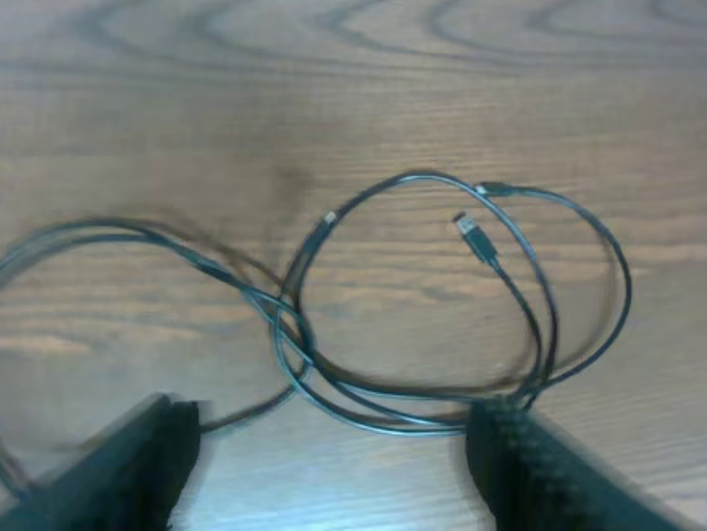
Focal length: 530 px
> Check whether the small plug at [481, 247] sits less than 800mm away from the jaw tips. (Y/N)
Y
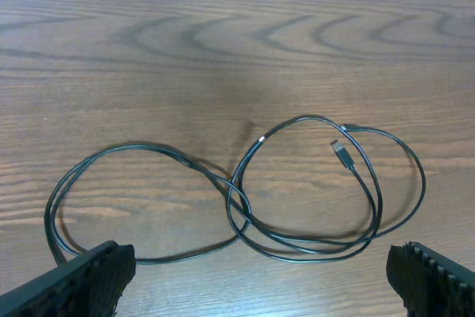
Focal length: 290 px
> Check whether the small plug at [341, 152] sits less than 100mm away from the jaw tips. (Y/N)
N
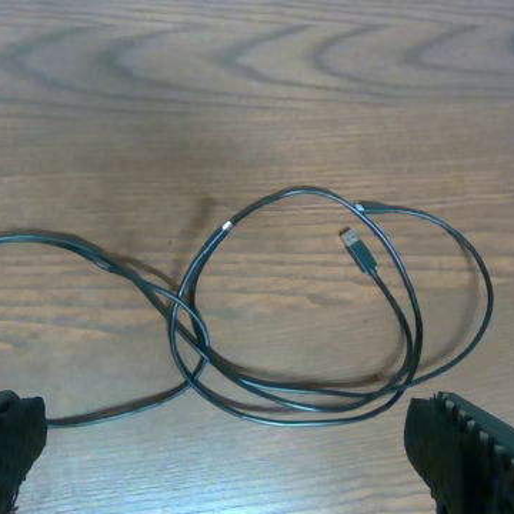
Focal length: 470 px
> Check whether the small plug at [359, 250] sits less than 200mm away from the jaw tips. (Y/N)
N
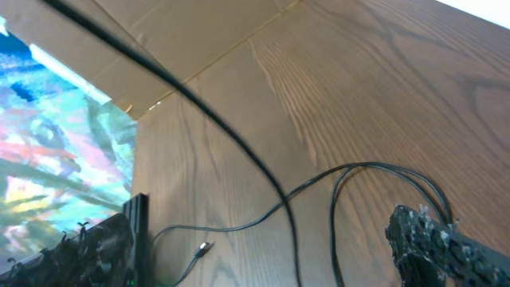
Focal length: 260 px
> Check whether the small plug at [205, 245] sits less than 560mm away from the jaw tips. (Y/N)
Y
